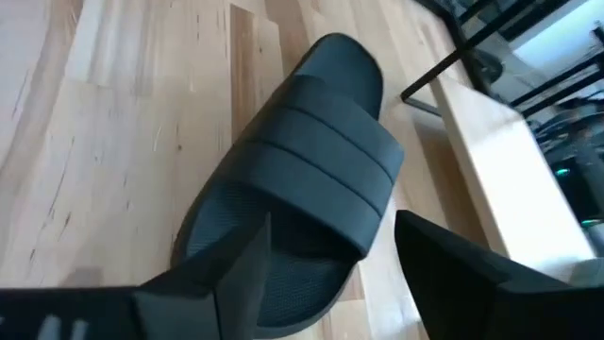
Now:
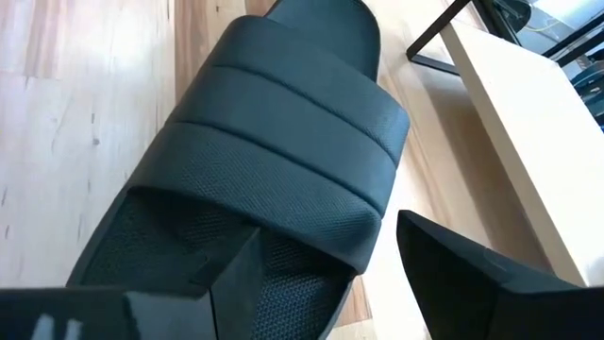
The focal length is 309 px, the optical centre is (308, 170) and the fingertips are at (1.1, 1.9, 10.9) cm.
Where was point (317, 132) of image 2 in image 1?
[346, 156]
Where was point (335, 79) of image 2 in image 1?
[356, 122]
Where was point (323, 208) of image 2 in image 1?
[347, 206]
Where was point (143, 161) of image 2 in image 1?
[225, 164]
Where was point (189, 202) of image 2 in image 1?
[259, 195]
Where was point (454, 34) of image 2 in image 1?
[440, 87]
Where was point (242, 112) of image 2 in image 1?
[297, 139]
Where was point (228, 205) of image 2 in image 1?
[290, 199]
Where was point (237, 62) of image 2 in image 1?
[294, 106]
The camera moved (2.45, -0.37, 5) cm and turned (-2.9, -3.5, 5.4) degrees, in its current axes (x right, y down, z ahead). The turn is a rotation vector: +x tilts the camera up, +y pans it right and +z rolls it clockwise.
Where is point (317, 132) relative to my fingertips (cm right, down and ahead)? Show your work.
Same point in image 1: (346, 156)
Lens distortion: small
Without the rotation = (346, 156) rotated by (2.9, 3.5, -5.4) degrees = (363, 136)
Parallax in x = 363 - 317 = 46 px
Pixels from centre = 363 - 308 = 55 px
Depth = (focal length · move right - pixels from centre · move ahead) / parallax = (309 · 2.45 - 55 · 5) / 46 = (757.05 - 275) / 46 = 482.05 / 46 = 10.5 cm
Right of the camera = (x - centre x) · depth / focal length = (317 - 308) · 10.5 / 309 = 0.3 cm
Down from the camera = (y - centre y) · depth / focal length = (132 - 170) · 10.5 / 309 = -1.3 cm
From the fingertips = (right, down, depth) - fingertips = (0.3, -1.3, 10.5) - (1.1, 1.9, 10.9) = (-0.8, -3.2, -0.4) cm
Would closing now pinch that exact spot? no
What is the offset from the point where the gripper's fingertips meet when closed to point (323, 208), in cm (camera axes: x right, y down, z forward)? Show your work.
Same point in image 1: (347, 206)
Lens distortion: small
Without the rotation = (347, 206) rotated by (2.9, 3.5, -5.4) degrees = (369, 186)
Parallax in x = 369 - 323 = 46 px
Pixels from centre = 369 - 308 = 61 px
Depth = (focal length · move right - pixels from centre · move ahead) / parallax = (309 · 2.45 - 61 · 5) / 46 = (757.05 - 305) / 46 = 452.05 / 46 = 9.8 cm
Right of the camera = (x - centre x) · depth / focal length = (323 - 308) · 9.8 / 309 = 0.5 cm
Down from the camera = (y - centre y) · depth / focal length = (208 - 170) · 9.8 / 309 = 1.2 cm
From the fingertips = (right, down, depth) - fingertips = (0.5, 1.2, 9.8) - (1.1, 1.9, 10.9) = (-0.6, -0.7, -1.1) cm
Would closing now pinch that exact spot? yes
